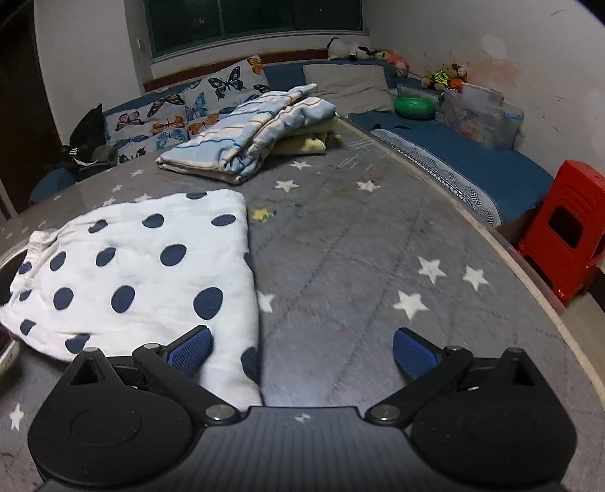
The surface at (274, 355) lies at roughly 15.5 cm from the camera.
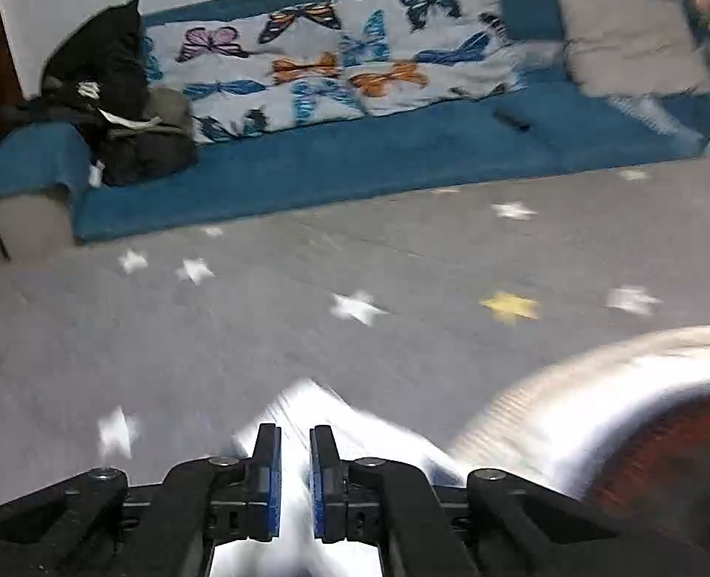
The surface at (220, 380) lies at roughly 24.6 cm from the camera.
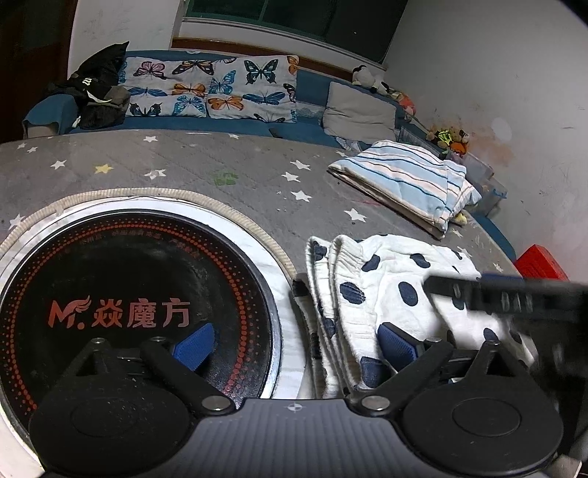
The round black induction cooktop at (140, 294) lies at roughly 17.4 cm from the camera.
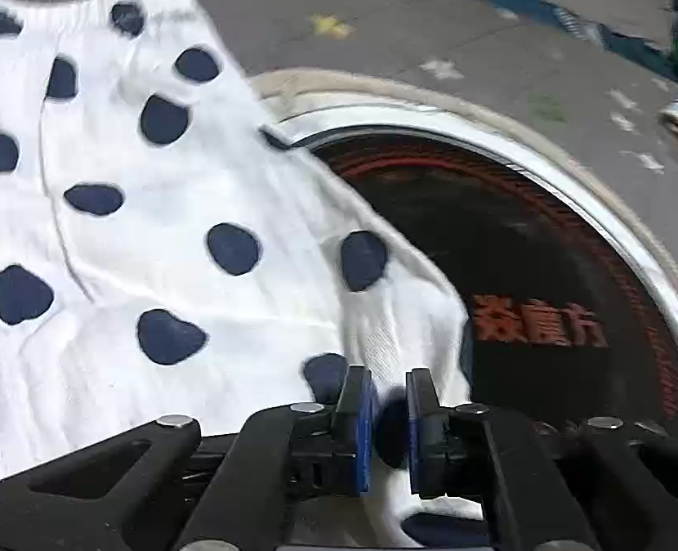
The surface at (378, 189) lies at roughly 26.8 cm from the camera.
